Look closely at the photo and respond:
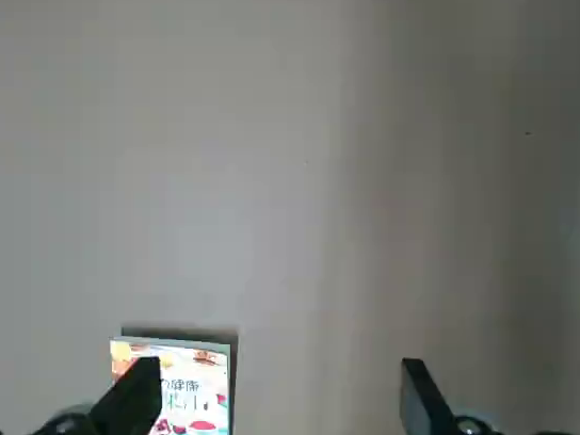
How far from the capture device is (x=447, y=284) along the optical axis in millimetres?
584

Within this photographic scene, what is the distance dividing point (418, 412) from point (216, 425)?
584 millimetres

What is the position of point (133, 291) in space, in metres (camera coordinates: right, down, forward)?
(-0.227, 0.108, 0.607)

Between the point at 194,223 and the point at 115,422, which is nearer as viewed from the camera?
the point at 115,422

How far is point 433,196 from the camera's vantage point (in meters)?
0.566

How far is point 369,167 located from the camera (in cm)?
56.4

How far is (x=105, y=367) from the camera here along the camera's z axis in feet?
2.061

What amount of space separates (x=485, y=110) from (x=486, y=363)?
0.368 m

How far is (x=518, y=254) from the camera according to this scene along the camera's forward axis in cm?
57.2

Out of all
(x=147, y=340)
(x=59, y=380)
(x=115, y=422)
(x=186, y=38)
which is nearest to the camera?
(x=115, y=422)

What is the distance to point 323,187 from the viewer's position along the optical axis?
57.1cm

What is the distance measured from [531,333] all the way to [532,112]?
1.041ft

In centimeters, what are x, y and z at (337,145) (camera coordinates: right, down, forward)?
(6.5, -9.7, 56.1)

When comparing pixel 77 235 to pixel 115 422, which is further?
pixel 77 235

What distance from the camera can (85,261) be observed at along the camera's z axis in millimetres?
602

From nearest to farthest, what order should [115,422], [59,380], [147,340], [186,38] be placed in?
1. [115,422]
2. [186,38]
3. [147,340]
4. [59,380]

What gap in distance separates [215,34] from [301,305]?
0.386 m

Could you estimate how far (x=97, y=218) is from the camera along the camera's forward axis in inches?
23.27

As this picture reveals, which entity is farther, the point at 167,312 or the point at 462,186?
the point at 167,312

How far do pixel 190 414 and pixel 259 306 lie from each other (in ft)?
0.642

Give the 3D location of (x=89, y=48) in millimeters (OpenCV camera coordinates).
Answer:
(-263, -222, 556)

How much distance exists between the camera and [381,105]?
21.68 inches

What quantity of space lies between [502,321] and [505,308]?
0.066 ft
